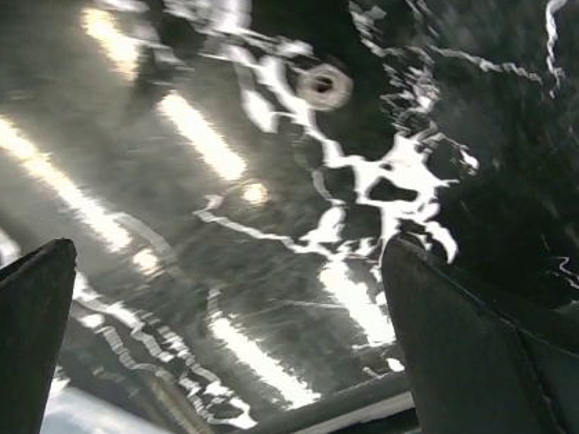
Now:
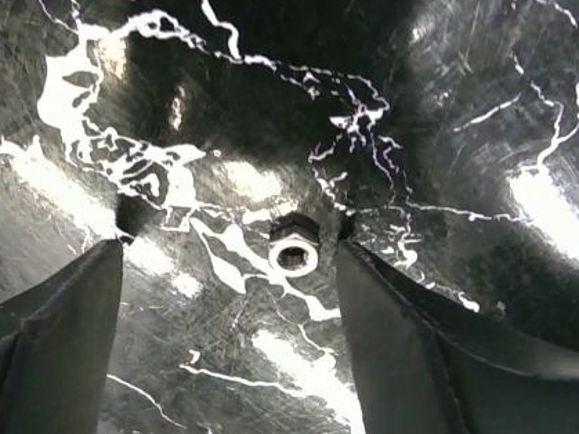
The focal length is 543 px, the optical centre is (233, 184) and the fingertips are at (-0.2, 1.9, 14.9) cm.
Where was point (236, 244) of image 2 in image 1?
[269, 77]
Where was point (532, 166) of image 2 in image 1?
[541, 15]
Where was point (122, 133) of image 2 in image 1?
out of view
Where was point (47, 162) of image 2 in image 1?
out of view
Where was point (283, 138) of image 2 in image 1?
out of view
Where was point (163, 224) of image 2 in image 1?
[203, 50]
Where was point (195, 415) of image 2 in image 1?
[202, 270]
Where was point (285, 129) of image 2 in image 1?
out of view
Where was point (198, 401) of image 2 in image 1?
[207, 254]
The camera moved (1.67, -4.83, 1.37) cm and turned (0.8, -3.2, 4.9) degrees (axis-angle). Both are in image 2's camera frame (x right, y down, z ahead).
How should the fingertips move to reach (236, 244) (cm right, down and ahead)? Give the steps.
Match in image 1: (269, 77)
Lens distortion: small
With the camera's turn undone = (269, 77) rotated by (-0.8, 3.2, -4.9) degrees = (290, 80)
Shift in y = 80 - 244 = -164 px
Pixels from centre = 80 - 184 = -104 px
Depth = (focal length * move down - pixels from centre * move ahead) / shift = (543 * (-4.83) - (-104) * 1.37) / (-164) = (-2622.69 - (-142.48)) / (-164) = -2480.21 / (-164) = 15.1 cm
Right of the camera = (x - centre x) * depth / focal length = (236 - 233) * 15.1 / 543 = 0.1 cm
Down from the camera = (y - centre y) * depth / focal length = (244 - 184) * 15.1 / 543 = 1.7 cm
Offset = (right, down, depth) - fingertips = (0.1, 1.7, 15.1) - (-0.2, 1.9, 14.9) = (0.3, -0.2, 0.2) cm
Between the fingers? yes
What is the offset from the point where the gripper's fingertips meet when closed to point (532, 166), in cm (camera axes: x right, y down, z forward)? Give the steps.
Match in image 1: (541, 15)
Lens distortion: small
With the camera's turn undone = (541, 15) rotated by (-0.8, 3.2, -4.9) degrees = (565, -10)
Shift in y = -10 - 166 = -176 px
Pixels from centre = -10 - 184 = -194 px
Depth = (focal length * move down - pixels from centre * move ahead) / shift = (543 * (-4.83) - (-194) * 1.37) / (-176) = (-2622.69 - (-265.78)) / (-176) = -2356.91 / (-176) = 13.4 cm
Right of the camera = (x - centre x) * depth / focal length = (532 - 233) * 13.4 / 543 = 7.4 cm
Down from the camera = (y - centre y) * depth / focal length = (166 - 184) * 13.4 / 543 = -0.4 cm
Offset = (right, down, depth) - fingertips = (7.4, -0.4, 13.4) - (-0.2, 1.9, 14.9) = (7.6, -2.3, -1.5) cm
Between the fingers? no
